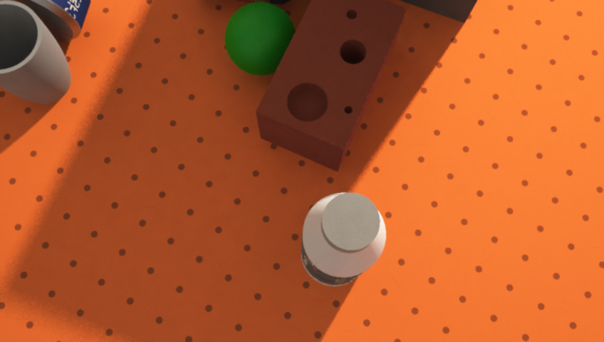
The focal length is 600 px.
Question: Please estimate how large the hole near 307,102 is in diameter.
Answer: 0.028 m.

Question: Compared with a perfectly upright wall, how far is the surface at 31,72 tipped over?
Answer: 1 degree.

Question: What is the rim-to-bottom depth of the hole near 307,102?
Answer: 0.012 m.

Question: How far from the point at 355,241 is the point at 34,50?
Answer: 0.255 m.

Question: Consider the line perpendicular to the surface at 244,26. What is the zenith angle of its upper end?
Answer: 23 degrees.

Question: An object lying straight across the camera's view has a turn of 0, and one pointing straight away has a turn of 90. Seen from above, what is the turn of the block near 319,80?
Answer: 66 degrees.

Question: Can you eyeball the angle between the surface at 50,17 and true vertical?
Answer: 0 degrees.

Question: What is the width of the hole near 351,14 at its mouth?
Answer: 0.008 m.

